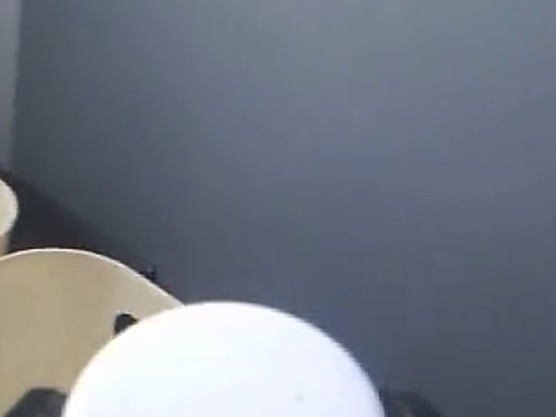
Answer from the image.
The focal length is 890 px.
Question: I'd like the distance from the camera to point 277,351.
1: 4.4 inches 2: 7.1 inches
Answer: 1

Question: What's the camera's distance to point 468,69?
1: 19.2 inches 2: 27.9 inches 3: 58.9 inches 4: 40.6 inches
Answer: 2

Question: Which is at a greater distance from the camera, point 542,38 or point 443,240?
1: point 443,240 2: point 542,38
Answer: 1

Question: Is point 248,154 in excess of 20 inches from the lens?
1: No 2: Yes
Answer: 2

Question: What distance separates point 517,313 from the camera?
1: 6.2 inches 2: 64.7 inches 3: 29.6 inches 4: 13.5 inches
Answer: 3

Question: What's the 3D distance point 542,38 to point 316,246?
1: 39.4 inches 2: 11.5 inches 3: 21.3 inches 4: 6.2 inches
Answer: 2

Question: Give me the direct distance from point 443,240 to point 277,351.
1: 4.6 inches 2: 14.8 inches 3: 8.3 inches 4: 26.6 inches
Answer: 4

